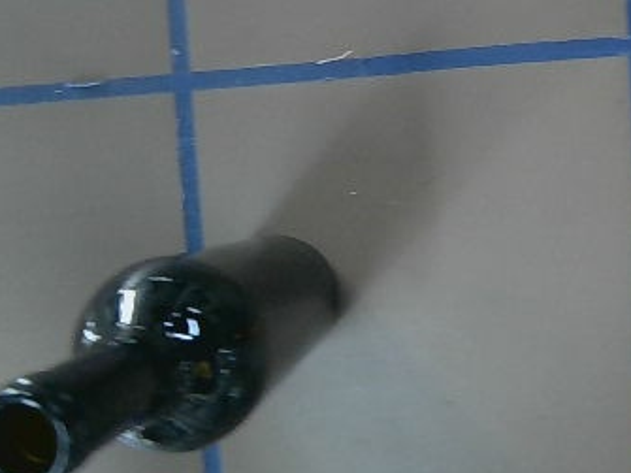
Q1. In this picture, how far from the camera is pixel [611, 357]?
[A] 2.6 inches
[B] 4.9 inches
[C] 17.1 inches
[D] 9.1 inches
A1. C

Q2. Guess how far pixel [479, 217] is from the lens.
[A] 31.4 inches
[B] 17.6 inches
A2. B

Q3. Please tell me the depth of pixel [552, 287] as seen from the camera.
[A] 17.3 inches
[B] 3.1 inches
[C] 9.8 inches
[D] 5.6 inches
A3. A

